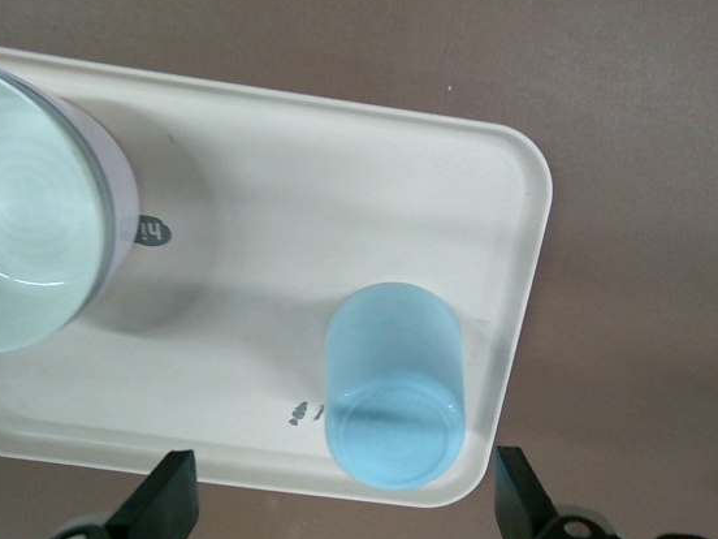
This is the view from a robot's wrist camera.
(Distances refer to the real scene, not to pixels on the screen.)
Q1. Distance from point (48, 442) to point (78, 112)?
A1. 196 mm

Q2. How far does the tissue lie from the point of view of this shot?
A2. I can't spot any tissue.

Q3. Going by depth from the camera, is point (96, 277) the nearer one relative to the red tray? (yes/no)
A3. I can't see the red tray here.

Q4. Estimate the camera's range to the upside-down light blue cup.
A4. 190 mm

